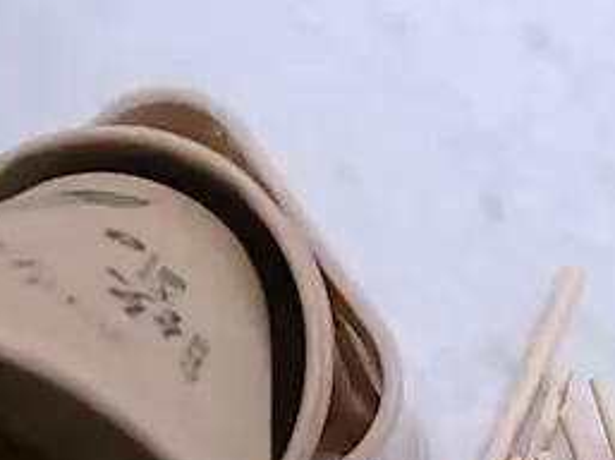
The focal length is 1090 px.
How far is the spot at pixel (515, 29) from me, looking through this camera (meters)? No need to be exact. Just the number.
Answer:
0.32
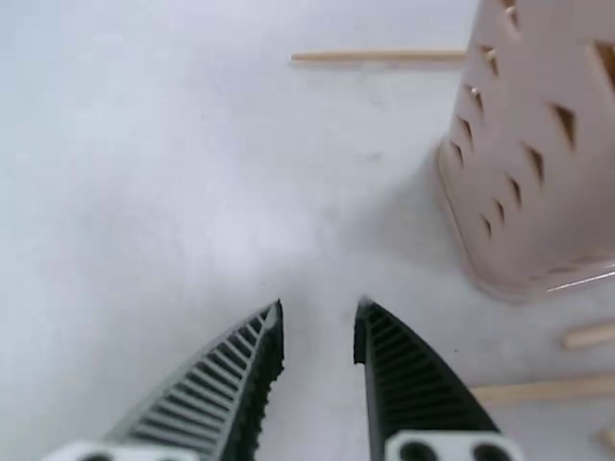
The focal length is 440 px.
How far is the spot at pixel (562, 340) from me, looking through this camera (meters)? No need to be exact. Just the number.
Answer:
0.17
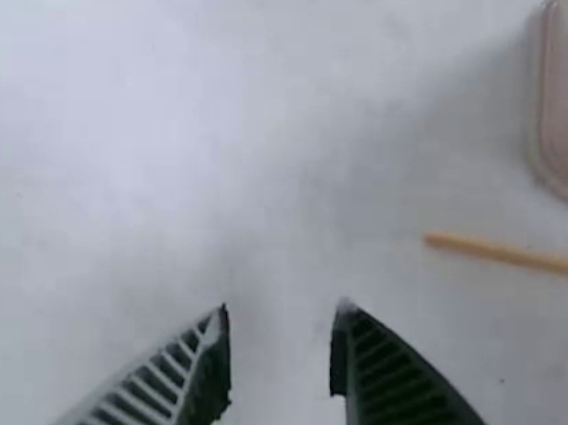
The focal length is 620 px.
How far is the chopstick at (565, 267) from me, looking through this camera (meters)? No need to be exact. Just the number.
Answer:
0.17
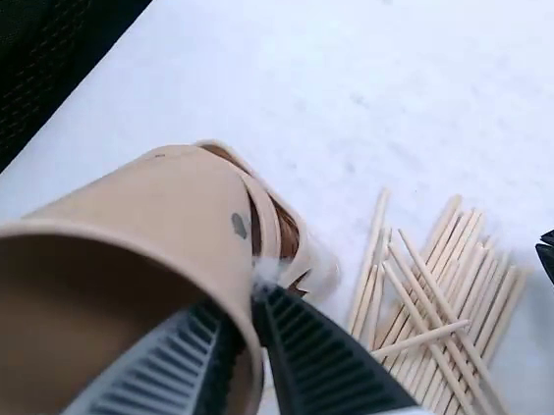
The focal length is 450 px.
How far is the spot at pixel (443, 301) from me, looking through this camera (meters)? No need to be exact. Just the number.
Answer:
0.29
